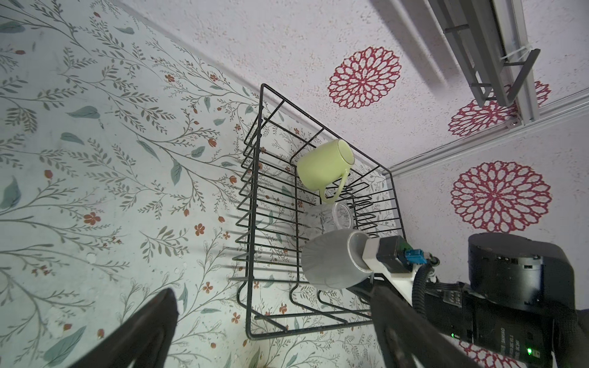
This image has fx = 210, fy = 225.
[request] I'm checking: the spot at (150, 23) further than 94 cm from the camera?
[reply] no
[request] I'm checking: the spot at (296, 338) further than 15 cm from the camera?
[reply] yes
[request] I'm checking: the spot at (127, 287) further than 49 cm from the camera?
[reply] no
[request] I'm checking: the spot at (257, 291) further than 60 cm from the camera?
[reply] no
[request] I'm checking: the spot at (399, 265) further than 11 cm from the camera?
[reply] yes
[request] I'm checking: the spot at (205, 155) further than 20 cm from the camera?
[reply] yes
